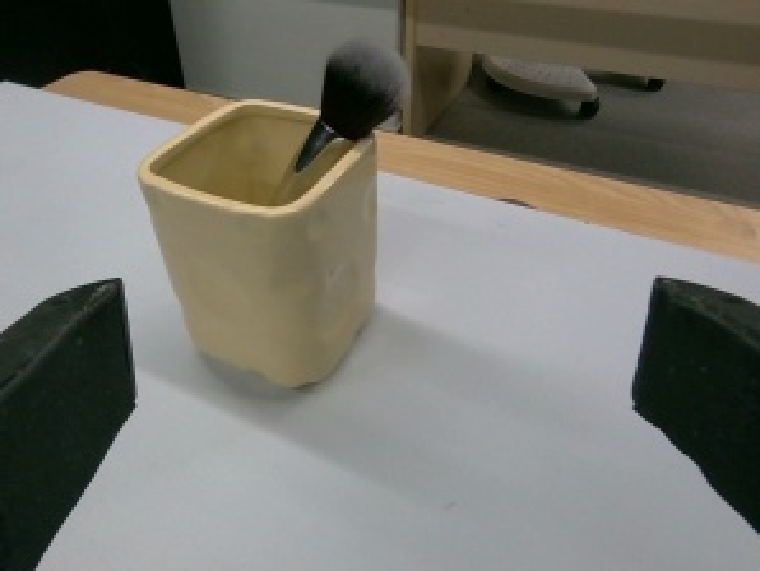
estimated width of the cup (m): 0.098
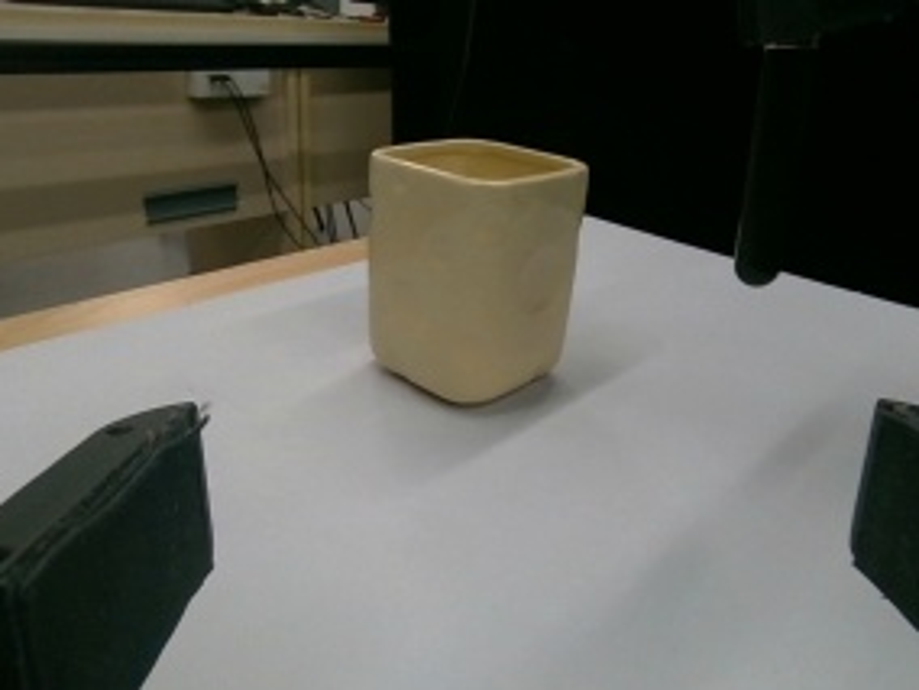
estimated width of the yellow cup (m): 0.100
